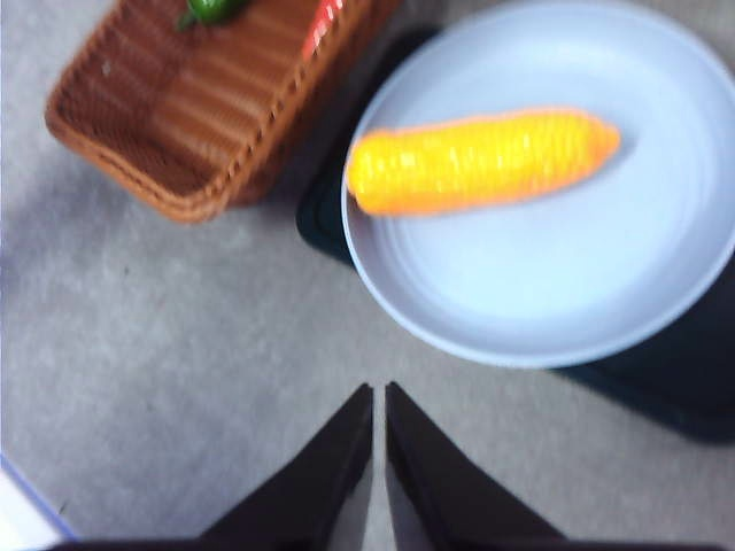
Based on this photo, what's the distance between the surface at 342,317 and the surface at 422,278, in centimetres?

Roughly 5.4cm

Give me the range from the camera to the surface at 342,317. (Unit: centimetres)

Roughly 30.7cm

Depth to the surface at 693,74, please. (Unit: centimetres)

Roughly 25.7cm

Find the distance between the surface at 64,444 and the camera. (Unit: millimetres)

Roughly 343mm

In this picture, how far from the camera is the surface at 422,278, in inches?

Roughly 11.3in

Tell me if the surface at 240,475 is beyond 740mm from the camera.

No

